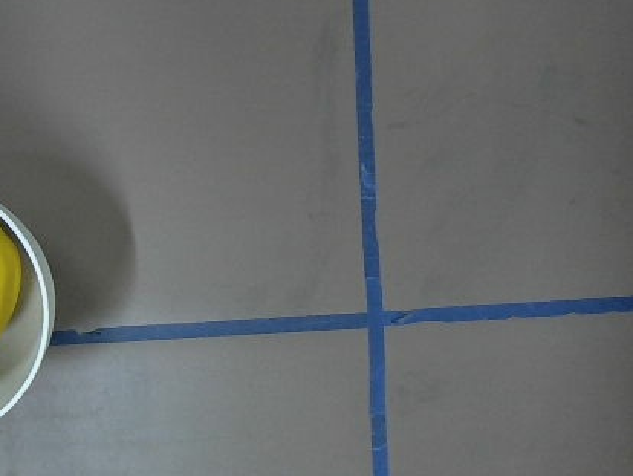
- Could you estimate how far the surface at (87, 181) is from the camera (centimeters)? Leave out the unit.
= 44.0
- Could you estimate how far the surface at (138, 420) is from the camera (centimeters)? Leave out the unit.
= 45.5
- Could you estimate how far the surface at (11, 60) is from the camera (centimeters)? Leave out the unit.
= 43.0
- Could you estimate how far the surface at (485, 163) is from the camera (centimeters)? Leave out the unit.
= 44.9
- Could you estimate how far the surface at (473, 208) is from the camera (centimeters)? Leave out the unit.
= 45.2
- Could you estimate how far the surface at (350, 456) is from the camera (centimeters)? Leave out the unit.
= 46.3
